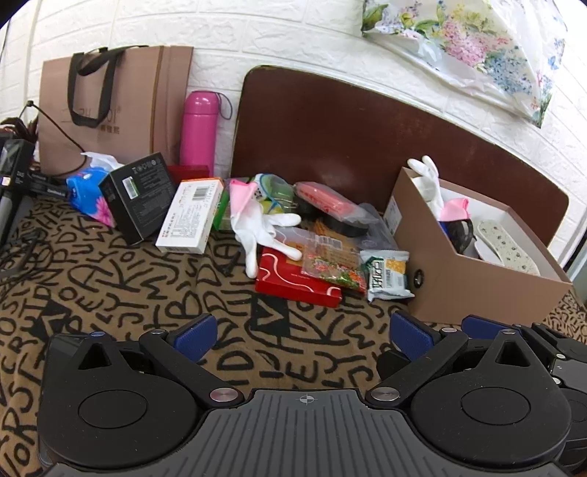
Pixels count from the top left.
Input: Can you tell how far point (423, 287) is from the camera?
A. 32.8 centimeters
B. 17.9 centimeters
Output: A
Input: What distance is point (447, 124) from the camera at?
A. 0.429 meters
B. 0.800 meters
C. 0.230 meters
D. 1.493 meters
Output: A
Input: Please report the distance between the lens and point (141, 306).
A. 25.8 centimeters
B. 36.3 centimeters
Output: A
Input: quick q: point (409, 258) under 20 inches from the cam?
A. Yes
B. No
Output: A
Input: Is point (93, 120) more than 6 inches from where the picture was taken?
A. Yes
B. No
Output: A
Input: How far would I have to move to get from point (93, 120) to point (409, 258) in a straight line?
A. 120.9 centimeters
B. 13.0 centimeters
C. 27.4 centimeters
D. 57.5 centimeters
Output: D
